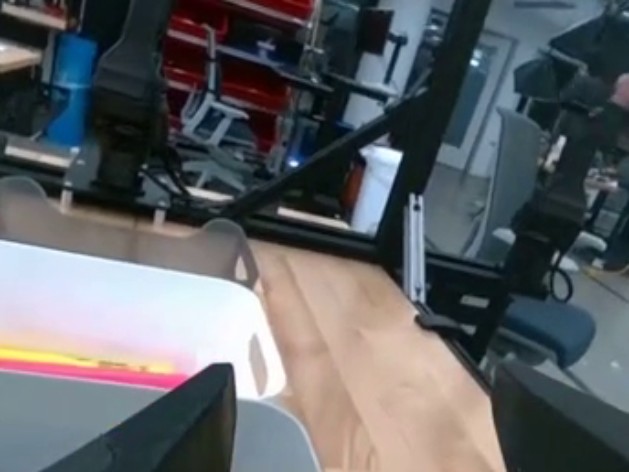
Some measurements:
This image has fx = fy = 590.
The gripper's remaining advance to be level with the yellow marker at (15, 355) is 0.240 m.
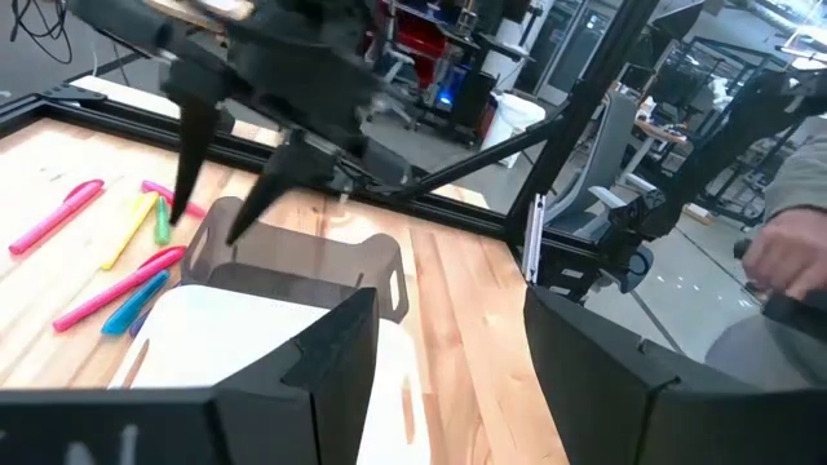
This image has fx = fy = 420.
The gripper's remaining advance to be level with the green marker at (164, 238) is 0.329 m.
